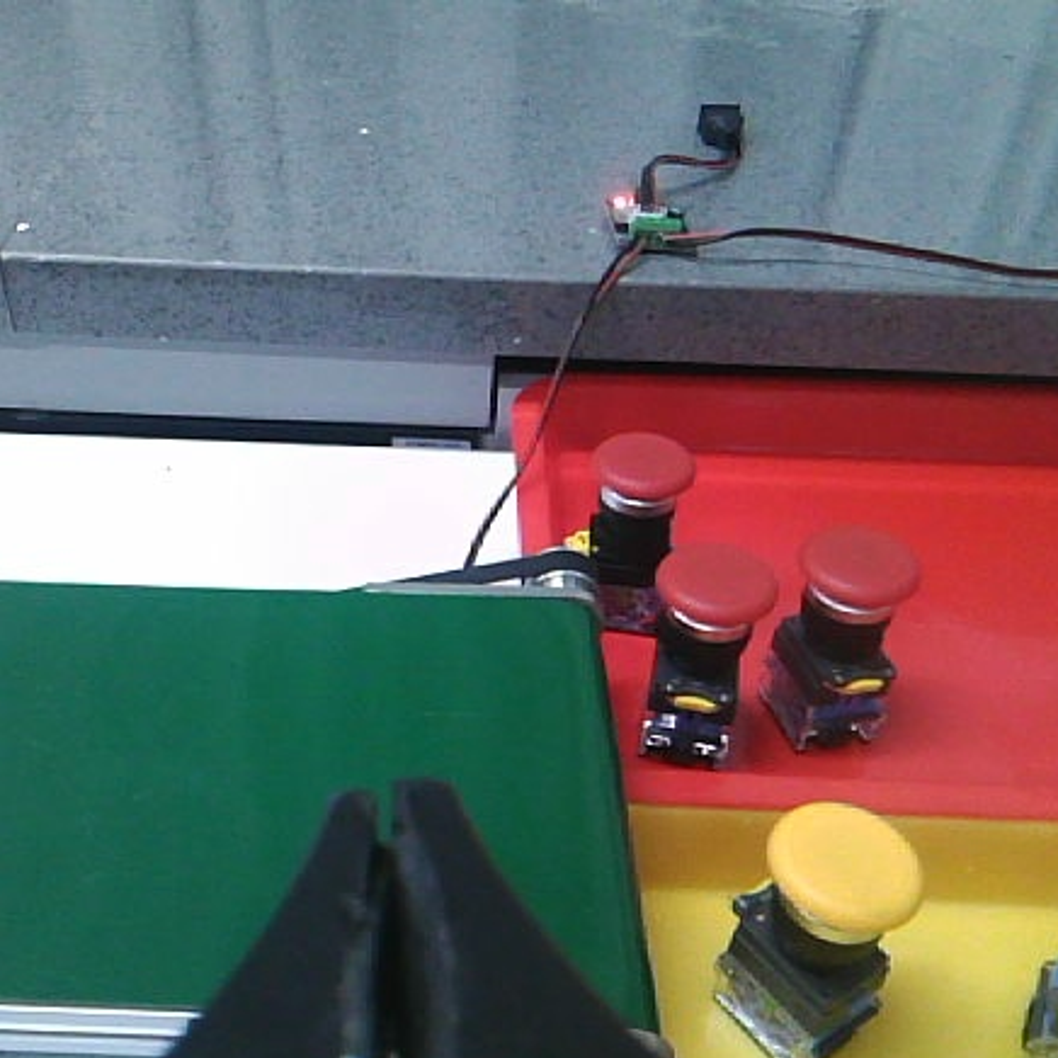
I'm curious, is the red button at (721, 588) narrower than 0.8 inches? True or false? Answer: False.
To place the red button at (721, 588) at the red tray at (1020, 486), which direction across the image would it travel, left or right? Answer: Right.
